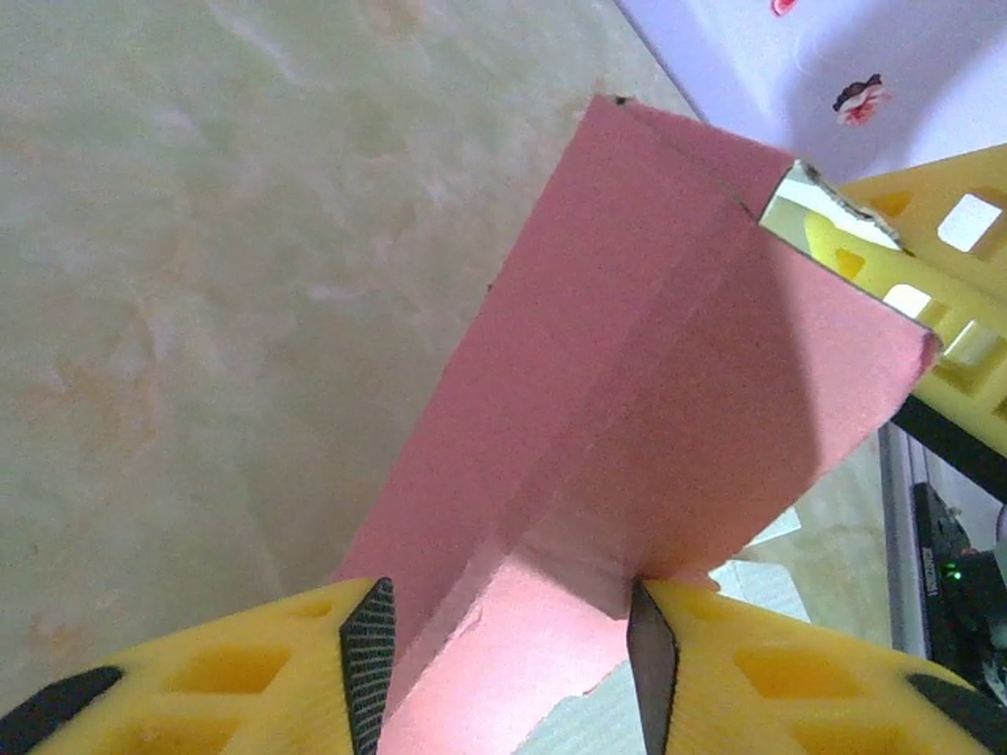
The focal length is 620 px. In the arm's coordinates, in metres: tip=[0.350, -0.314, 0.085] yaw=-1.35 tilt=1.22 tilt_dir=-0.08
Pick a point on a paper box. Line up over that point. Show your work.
Paper box: at (658, 373)
Going straight down, the gripper lands at: (510, 570)
Gap right in the image ≈ -0.008 m, ignoring height (the point only appears right of the landing spot because of the viewpoint)
Gap up in the image ≈ 0.013 m
Image right, in the arm's axes = (cos(yaw), sin(yaw)) = (cos(-1.35), sin(-1.35)) = (0.219, -0.976)
Image up, in the arm's axes = (-sin(yaw), cos(yaw)) = (0.976, 0.219)
Move = gap right · image right + gap up · image up = -0.008 · (0.219, -0.976) + 0.013 · (0.976, 0.219) = (0.011, 0.011) m
Goal = tip + move = (0.350, -0.314) + (0.011, 0.011) = (0.361, -0.303) m
Length of the move = √(0.011² + 0.011²) = 0.016 m
Lined up to begin with (within 0.02 m)? 0.016 < 0.02, so yes
